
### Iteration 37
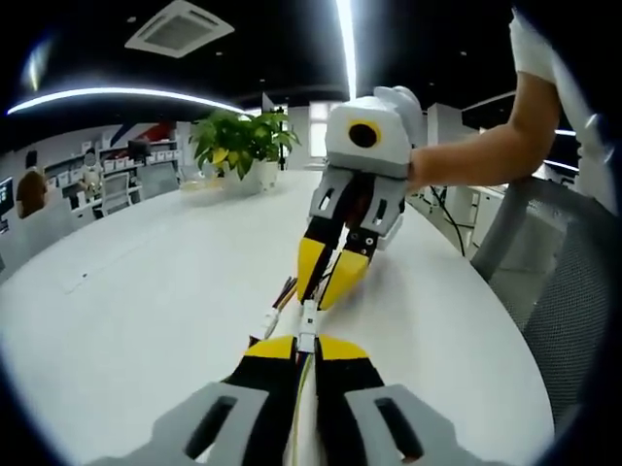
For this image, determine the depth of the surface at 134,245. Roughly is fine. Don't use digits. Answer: Twenty-nine centimetres
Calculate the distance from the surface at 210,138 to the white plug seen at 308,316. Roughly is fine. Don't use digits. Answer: Sixty-four centimetres
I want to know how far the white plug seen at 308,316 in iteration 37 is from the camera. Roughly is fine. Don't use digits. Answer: Thirteen centimetres
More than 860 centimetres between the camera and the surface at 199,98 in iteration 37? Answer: No

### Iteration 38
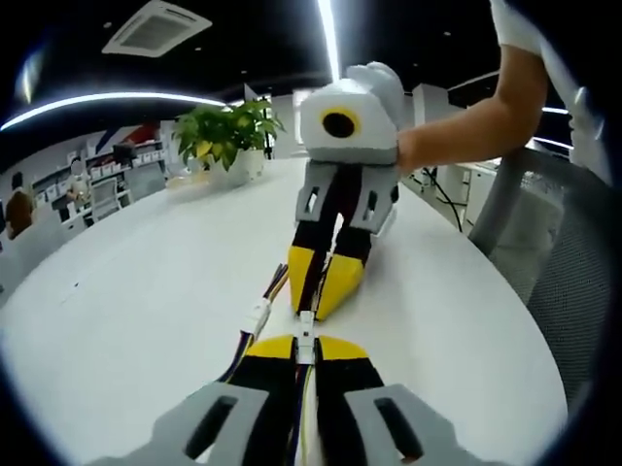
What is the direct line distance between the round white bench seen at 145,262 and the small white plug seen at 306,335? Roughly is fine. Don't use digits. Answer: Twenty-six centimetres
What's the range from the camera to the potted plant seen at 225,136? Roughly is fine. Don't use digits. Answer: Fifty-two centimetres

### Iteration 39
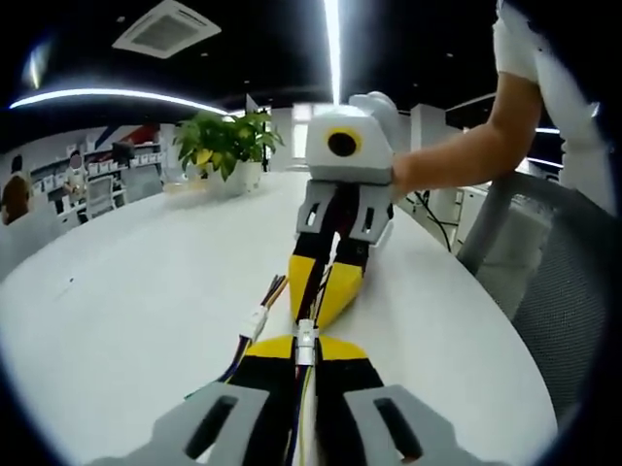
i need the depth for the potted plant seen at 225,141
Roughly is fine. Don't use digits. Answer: Fifty-four centimetres

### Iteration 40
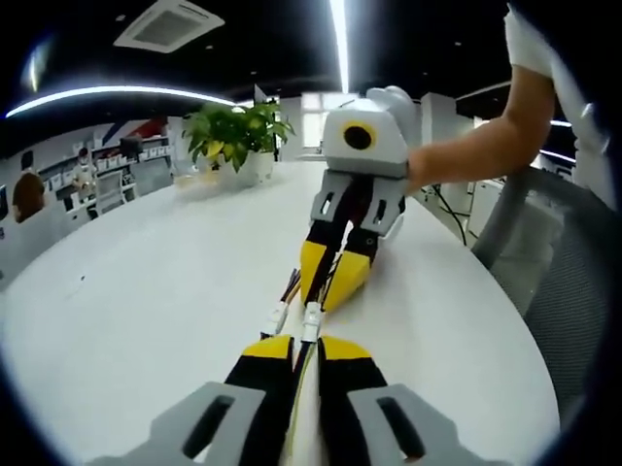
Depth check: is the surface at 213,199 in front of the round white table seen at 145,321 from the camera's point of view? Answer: No

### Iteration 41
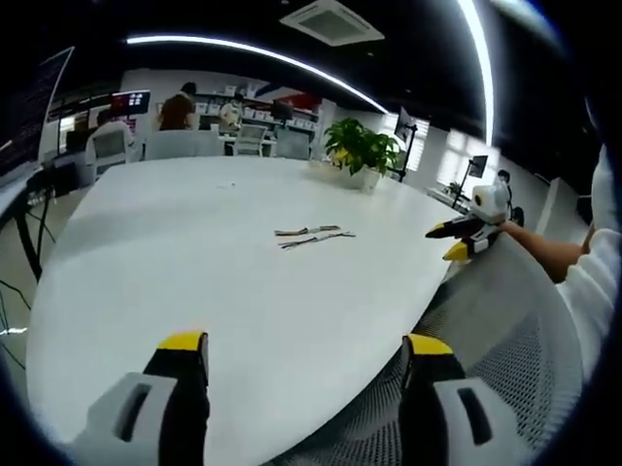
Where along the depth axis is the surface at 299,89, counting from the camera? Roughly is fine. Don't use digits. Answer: Five hundred twenty-six centimetres
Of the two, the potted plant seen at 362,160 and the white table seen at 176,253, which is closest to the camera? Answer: The white table
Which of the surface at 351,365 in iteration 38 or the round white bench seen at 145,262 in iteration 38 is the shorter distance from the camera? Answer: The surface at 351,365 in iteration 38
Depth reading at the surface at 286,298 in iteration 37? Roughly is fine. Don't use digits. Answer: Eighteen centimetres
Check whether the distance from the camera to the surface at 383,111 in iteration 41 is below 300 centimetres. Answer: No
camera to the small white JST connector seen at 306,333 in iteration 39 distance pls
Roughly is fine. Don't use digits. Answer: Twelve centimetres
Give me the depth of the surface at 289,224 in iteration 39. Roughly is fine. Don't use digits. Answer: Thirty-nine centimetres
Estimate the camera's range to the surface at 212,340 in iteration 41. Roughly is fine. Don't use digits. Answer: Seventeen centimetres
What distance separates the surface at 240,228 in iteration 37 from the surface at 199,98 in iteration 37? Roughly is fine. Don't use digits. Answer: Five hundred thirty-eight centimetres
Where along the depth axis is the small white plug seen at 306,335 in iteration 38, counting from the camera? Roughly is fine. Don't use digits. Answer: Twelve centimetres
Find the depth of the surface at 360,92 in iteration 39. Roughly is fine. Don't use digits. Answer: Four hundred two centimetres
